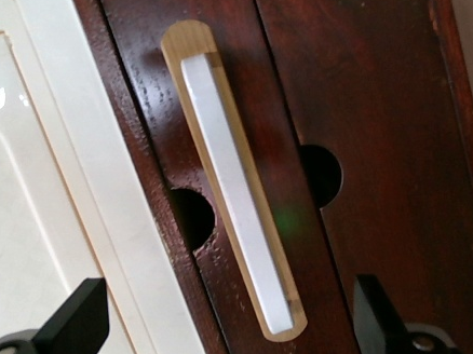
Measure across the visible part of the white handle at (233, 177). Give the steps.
True size ≈ 20.7 cm
Edge pixels: (180, 21), (288, 340)
Size in the image = √((288 - 180)² + (340 - 21)²) = 337 px
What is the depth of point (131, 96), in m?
0.237
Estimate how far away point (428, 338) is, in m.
0.102
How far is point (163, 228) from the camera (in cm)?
25.1
